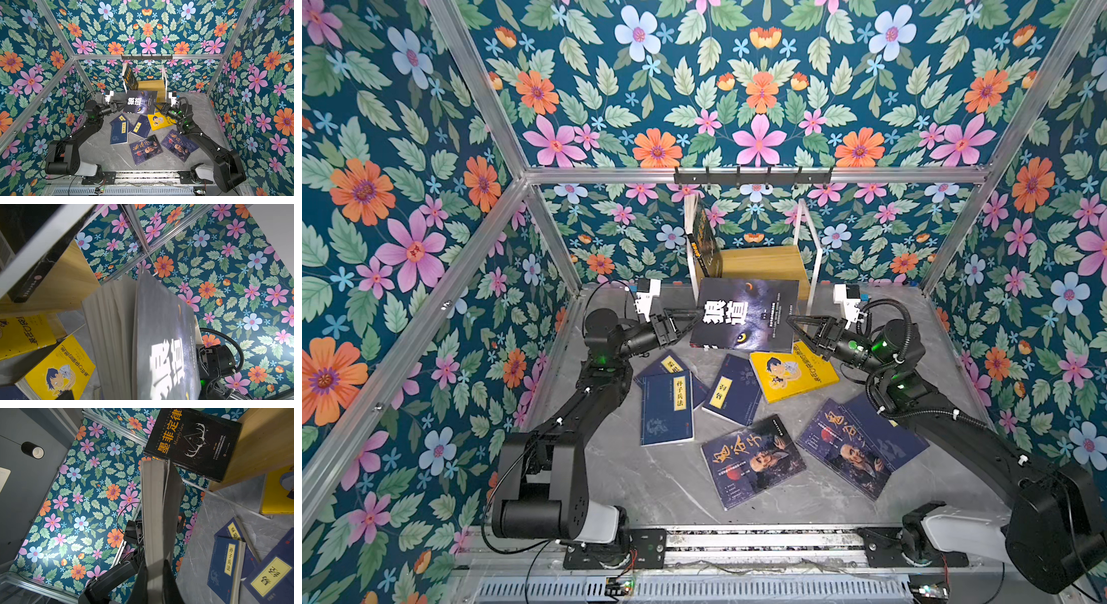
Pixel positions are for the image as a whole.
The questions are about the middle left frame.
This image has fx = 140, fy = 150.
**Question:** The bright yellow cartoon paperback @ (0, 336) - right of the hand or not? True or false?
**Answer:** False

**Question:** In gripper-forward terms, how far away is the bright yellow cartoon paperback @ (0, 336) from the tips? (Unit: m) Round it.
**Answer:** 0.16 m

